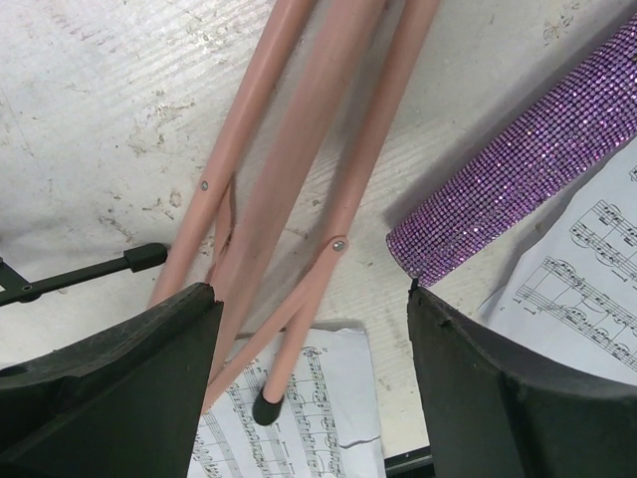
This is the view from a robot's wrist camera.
the spot at pixel (7,308) depth estimate: 27.3 cm
measured distance the spot at pixel (60,372) to the spot at pixel (295,454): 30.2 cm
the spot at pixel (73,290) range from camera: 26.6 cm
nearer of the spot at pixel (13,191) and the spot at pixel (60,372): The spot at pixel (60,372)
the spot at pixel (554,45) distance from viewpoint: 19.8 cm
sensor-to-spot at pixel (295,454) distance: 33.5 cm
straight-line distance the spot at pixel (554,45) to the spot at pixel (13,191): 28.6 cm
range the spot at pixel (209,287) to the spot at pixel (73,290): 17.5 cm
